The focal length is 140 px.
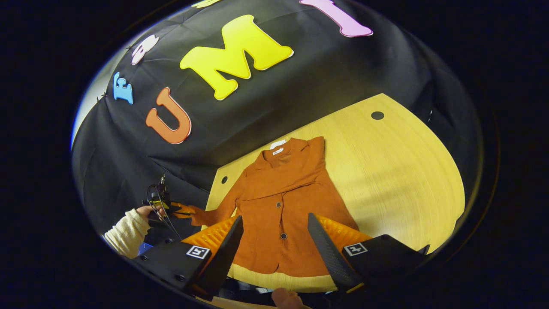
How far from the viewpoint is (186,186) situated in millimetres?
891

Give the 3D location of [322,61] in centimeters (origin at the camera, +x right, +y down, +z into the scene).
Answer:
(17.3, -40.2, 36.9)

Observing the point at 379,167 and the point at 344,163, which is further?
the point at 344,163

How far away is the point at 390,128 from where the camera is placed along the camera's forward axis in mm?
357

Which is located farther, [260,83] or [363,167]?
[260,83]

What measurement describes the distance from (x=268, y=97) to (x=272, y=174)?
0.347m

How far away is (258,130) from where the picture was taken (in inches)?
25.44

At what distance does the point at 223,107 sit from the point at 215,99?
0.053 meters

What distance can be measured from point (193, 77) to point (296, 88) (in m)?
0.416

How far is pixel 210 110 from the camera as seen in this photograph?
51.8 centimetres

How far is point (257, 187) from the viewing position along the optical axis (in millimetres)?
544

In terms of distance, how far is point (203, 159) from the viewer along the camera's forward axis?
80.9 cm

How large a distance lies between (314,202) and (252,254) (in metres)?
0.292

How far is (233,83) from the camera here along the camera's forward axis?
0.432 metres

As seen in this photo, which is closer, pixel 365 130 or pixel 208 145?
pixel 365 130

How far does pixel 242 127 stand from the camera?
0.613m

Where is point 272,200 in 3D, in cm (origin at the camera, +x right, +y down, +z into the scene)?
(-1.1, 17.0, 46.6)
